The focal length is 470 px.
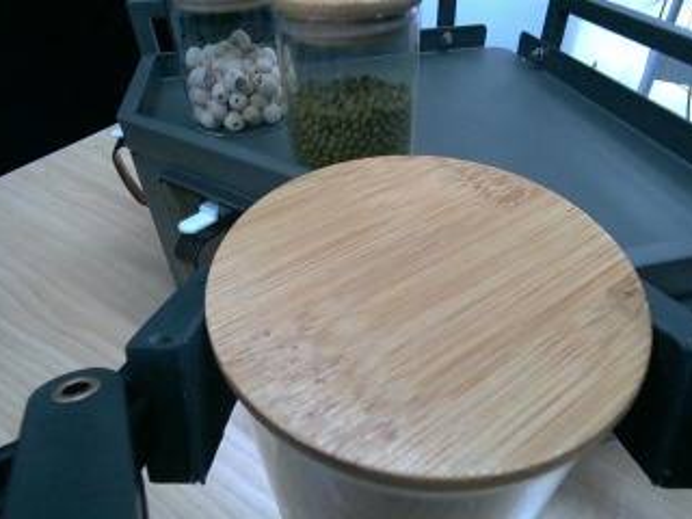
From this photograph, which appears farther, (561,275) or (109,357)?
(109,357)

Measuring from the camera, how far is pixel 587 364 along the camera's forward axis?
0.210 feet

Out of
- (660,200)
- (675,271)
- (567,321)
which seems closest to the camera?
(567,321)

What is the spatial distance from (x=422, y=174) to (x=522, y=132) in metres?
0.207

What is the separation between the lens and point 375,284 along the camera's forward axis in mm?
76

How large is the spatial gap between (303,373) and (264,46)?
0.791 ft

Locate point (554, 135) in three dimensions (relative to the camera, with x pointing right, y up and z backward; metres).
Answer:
(0.124, 0.074, -0.273)

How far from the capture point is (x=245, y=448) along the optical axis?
272 millimetres

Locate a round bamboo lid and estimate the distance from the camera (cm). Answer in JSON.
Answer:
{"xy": [427, 314], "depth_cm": 7.1}

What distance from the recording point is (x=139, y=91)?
11.55 inches

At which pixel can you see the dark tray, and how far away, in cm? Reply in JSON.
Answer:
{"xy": [556, 130], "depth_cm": 27.6}

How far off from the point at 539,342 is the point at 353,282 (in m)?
0.029

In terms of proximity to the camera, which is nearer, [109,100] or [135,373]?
[135,373]

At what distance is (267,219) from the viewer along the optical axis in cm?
8.8

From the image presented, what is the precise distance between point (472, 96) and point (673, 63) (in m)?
1.575

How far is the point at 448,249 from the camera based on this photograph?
0.081 metres

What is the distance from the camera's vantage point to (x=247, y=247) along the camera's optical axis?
0.082 meters

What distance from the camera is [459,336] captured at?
6.8 cm

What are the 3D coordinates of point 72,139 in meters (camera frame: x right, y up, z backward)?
(-0.713, 0.314, -1.247)
